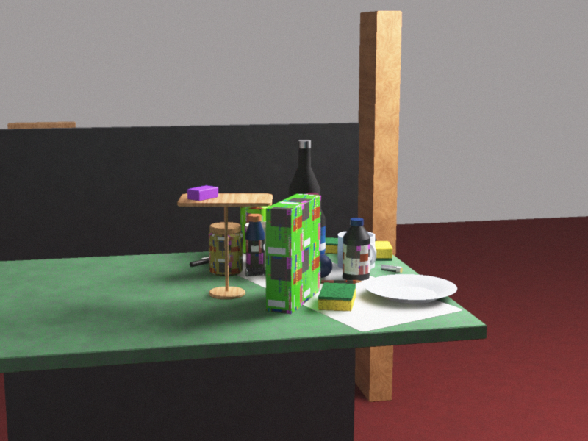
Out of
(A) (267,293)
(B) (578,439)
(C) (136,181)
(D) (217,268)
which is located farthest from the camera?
(B) (578,439)

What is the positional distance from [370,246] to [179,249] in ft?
2.321

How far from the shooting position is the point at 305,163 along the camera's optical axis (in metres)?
2.172

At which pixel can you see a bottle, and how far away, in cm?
(356, 251), 205.9 cm

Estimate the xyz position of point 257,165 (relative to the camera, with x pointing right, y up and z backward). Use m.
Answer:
(-0.103, 0.157, -2.580)

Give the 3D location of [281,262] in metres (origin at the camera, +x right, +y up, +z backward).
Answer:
(-0.026, -0.083, -1.815)

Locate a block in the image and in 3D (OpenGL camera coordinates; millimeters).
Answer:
(202, 192), at (-190, 57, -1891)

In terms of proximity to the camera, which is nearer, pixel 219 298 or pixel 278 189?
pixel 219 298

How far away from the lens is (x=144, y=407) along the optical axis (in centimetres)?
265.4

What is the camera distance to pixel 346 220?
2669 mm

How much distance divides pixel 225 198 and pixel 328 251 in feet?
1.604

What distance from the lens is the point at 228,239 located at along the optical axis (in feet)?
6.851

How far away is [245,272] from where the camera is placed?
208.2 centimetres

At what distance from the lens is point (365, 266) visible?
207.3 centimetres

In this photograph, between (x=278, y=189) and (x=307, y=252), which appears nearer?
(x=307, y=252)

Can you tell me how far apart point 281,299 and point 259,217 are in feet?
1.066

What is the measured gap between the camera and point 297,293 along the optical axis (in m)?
1.853

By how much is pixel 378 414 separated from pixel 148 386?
3.863ft

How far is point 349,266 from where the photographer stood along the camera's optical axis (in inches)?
81.54
